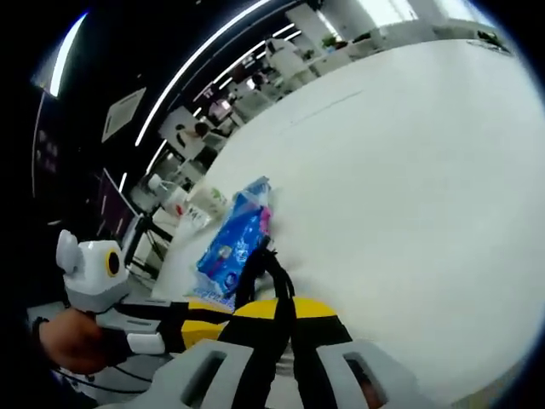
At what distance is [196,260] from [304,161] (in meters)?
0.293

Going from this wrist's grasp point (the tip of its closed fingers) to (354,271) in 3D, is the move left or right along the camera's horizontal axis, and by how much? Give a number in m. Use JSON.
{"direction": "right", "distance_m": 0.054}

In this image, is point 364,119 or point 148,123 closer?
point 364,119

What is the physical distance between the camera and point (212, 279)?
0.735ft

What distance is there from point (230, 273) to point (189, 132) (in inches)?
128.51

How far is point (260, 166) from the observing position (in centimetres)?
41.9

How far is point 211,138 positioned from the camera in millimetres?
2587

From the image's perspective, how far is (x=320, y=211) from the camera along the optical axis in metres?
0.212

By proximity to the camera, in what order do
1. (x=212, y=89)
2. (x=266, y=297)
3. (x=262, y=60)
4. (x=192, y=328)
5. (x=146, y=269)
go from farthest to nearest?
(x=212, y=89) > (x=262, y=60) > (x=146, y=269) > (x=266, y=297) > (x=192, y=328)

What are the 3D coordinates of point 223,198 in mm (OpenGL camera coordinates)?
(-122, 31, -374)

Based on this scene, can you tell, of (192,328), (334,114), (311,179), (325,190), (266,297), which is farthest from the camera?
(334,114)

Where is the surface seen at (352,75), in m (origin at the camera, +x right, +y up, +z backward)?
(0.274, 0.524, -0.499)

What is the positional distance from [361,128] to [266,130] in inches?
16.71

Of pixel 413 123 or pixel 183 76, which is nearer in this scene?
pixel 413 123

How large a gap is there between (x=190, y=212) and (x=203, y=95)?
3577 millimetres

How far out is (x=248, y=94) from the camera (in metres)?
2.291

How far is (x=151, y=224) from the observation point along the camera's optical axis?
64.6 centimetres

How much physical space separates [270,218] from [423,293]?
0.218 metres

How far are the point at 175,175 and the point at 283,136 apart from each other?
4296 mm

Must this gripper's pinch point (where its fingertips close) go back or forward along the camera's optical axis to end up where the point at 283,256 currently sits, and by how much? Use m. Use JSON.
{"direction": "forward", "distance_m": 0.077}

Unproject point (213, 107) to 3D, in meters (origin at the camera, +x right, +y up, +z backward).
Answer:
(-1.352, 2.120, -3.021)

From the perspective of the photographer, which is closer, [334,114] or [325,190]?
[325,190]

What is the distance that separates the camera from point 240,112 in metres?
3.096

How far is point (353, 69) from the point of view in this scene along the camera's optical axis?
0.557 metres

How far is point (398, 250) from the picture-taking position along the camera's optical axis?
12.6 cm

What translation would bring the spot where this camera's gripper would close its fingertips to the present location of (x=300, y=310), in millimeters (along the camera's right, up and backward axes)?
(-1, 4, 43)

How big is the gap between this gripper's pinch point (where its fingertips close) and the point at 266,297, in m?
0.071
